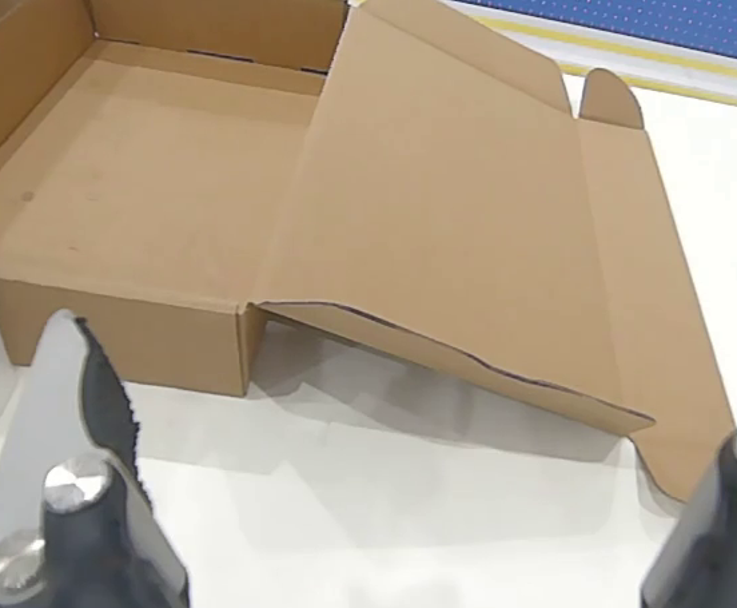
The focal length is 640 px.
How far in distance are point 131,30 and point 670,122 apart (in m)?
0.468

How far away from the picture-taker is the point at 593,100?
0.524 meters

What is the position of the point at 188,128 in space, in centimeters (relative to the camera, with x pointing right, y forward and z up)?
(-12.8, 46.8, 12.6)

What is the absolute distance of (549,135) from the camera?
0.484 meters

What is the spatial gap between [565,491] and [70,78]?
455mm

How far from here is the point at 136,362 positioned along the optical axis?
1.038 feet

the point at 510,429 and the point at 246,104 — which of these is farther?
the point at 246,104

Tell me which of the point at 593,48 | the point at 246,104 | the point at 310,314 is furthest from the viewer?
the point at 593,48

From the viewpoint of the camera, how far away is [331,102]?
0.393 m

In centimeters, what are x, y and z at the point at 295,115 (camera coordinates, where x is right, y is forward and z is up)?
(-5.4, 48.9, 14.3)

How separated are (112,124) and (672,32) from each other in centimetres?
248.8

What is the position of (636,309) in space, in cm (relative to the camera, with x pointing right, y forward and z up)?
(16.8, 38.6, -0.4)

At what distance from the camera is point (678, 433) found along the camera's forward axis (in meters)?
0.329

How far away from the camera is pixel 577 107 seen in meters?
0.538

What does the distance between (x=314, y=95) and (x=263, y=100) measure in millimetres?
41

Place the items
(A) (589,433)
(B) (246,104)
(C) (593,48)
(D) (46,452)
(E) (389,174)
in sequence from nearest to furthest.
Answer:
(D) (46,452) < (A) (589,433) < (E) (389,174) < (B) (246,104) < (C) (593,48)

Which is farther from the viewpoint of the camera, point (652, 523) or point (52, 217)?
point (52, 217)

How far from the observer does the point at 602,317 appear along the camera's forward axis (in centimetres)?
36.6

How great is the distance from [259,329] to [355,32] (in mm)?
253

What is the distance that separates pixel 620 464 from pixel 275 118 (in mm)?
340

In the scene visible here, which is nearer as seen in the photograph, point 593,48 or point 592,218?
point 592,218

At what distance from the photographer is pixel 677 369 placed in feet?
1.178

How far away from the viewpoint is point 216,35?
0.520m
